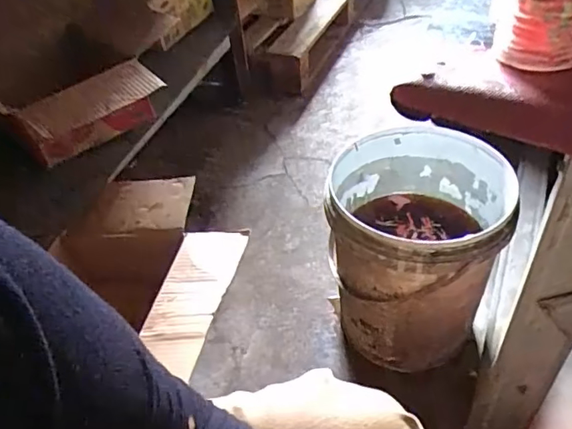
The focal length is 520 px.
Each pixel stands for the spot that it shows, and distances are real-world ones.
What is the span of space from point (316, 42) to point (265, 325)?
96.5 centimetres

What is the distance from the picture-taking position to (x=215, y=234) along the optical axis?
34.15 inches

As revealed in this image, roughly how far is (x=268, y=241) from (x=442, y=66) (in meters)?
0.832

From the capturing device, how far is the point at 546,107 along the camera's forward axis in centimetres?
40.4

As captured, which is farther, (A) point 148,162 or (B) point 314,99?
(B) point 314,99

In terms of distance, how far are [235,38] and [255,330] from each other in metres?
0.797

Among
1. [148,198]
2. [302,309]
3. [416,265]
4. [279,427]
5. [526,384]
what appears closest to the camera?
[279,427]

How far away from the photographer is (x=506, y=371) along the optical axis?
2.109 ft

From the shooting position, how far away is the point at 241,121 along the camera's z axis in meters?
1.549

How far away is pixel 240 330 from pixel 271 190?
0.423 m

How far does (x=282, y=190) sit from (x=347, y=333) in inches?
18.34

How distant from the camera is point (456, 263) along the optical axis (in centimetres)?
72.4

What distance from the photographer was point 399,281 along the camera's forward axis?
2.553ft

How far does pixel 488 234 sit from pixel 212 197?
2.596 feet

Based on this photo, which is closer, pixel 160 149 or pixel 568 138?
pixel 568 138

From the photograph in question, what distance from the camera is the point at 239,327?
1062 mm

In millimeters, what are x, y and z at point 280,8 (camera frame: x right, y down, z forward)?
(-19, -733, 1867)

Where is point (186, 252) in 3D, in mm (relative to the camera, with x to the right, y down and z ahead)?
(-159, 61, 859)

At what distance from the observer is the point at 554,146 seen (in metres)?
0.427

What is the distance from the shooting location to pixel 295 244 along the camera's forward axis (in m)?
1.231

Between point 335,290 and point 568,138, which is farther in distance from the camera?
point 335,290

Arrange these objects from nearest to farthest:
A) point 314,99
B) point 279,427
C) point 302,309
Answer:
point 279,427 → point 302,309 → point 314,99

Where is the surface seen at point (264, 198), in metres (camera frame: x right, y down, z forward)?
(-0.055, -0.042, 1.348)
